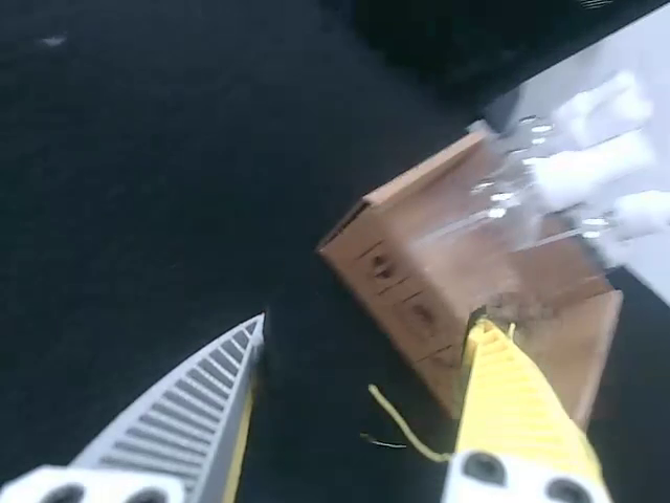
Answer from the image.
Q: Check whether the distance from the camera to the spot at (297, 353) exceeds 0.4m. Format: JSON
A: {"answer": false}
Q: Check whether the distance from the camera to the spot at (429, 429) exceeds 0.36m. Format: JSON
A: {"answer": false}
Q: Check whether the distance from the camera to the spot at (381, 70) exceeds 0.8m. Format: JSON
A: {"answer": false}
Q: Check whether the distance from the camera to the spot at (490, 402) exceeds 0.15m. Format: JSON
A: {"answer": false}
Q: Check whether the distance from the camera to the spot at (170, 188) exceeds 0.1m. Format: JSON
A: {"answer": true}
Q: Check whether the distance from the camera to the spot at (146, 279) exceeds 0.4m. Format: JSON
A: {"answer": false}
